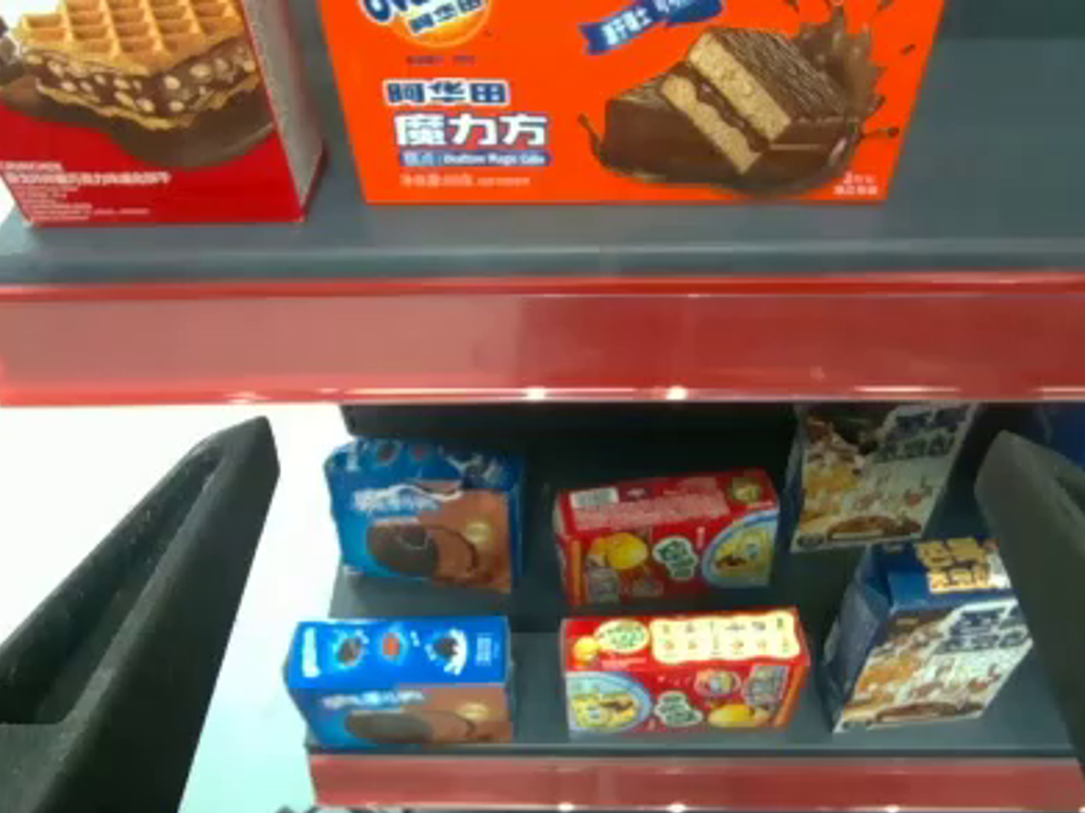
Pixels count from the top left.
- How much is the width of the blue snack box seen at (428,517), in inches? Roughly is fine.
= 5
- The orange box seen at (520,98) is how far from the camera, in inches? Roughly is fine.
= 11
- Let me know the depth of the blue snack box seen at (428,517). (in inches) Roughly is fine.
= 25
